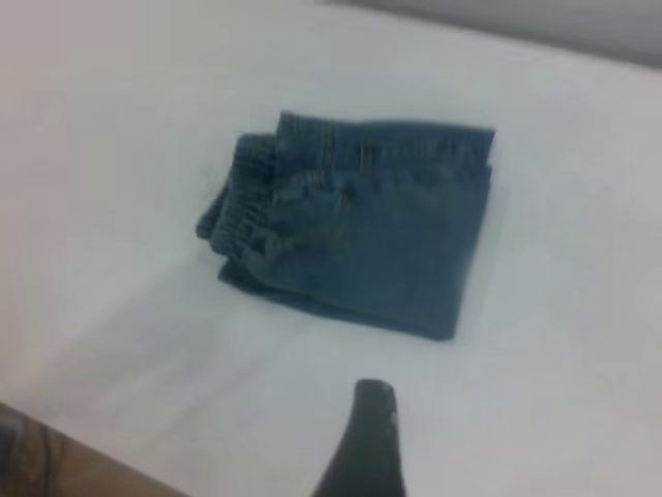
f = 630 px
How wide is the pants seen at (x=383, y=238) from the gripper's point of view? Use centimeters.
Approximately 26.8 cm
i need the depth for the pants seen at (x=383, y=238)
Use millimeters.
Approximately 626 mm
